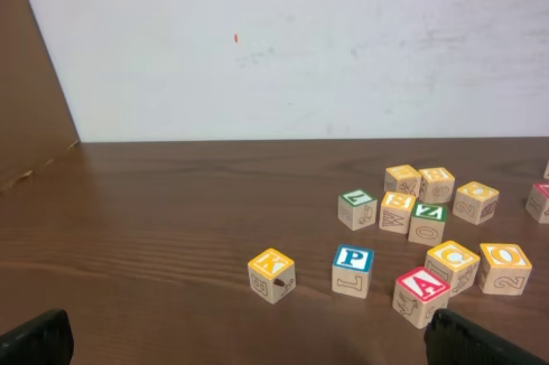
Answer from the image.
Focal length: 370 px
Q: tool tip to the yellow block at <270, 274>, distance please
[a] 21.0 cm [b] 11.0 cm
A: [a] 21.0 cm
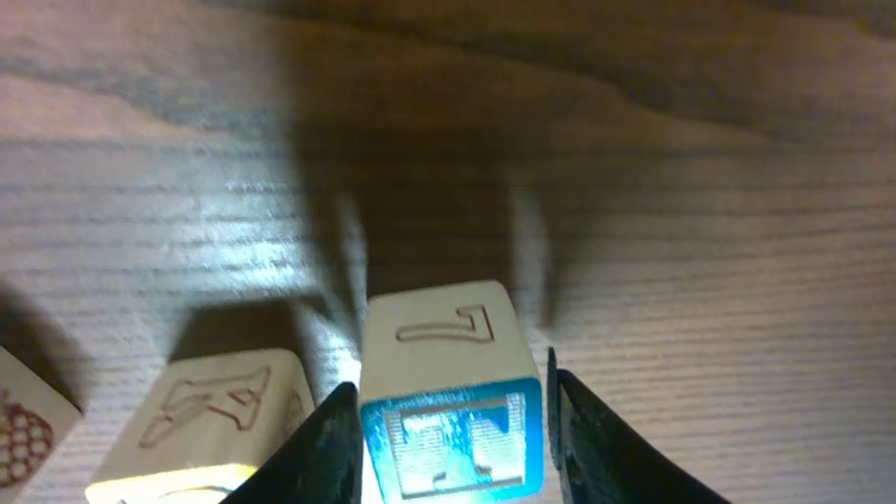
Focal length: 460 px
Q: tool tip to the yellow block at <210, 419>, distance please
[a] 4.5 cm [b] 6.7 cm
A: [a] 4.5 cm
